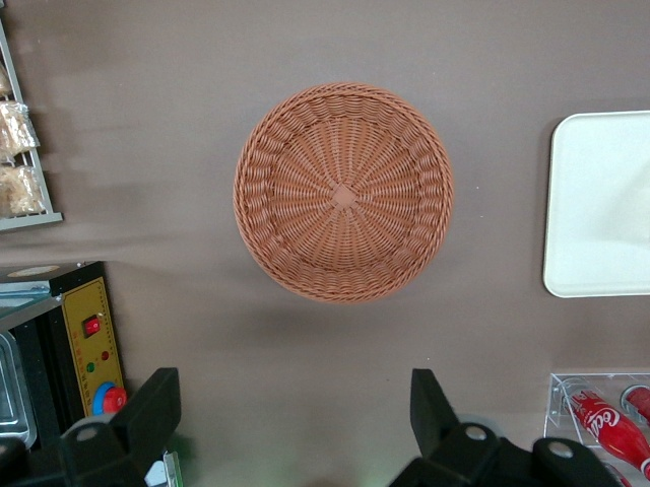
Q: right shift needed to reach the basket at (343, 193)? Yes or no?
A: yes
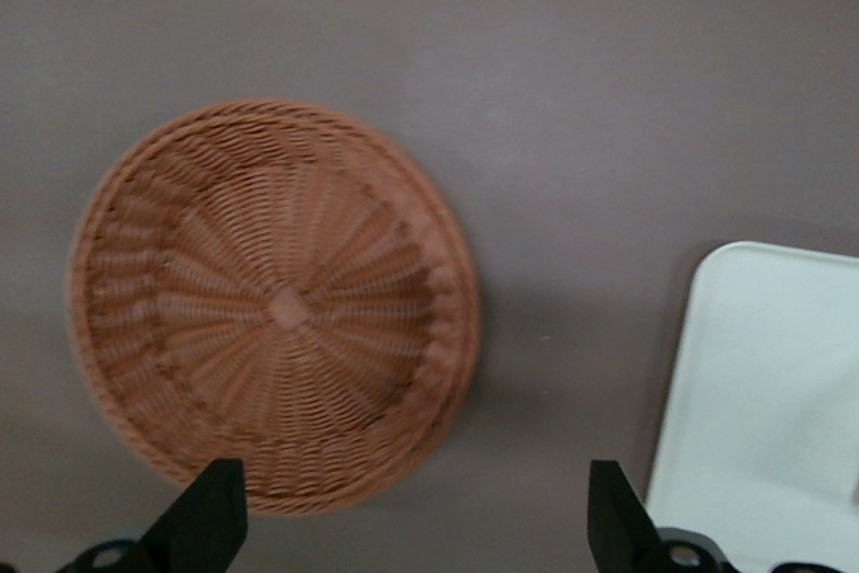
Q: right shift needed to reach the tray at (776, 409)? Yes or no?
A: yes
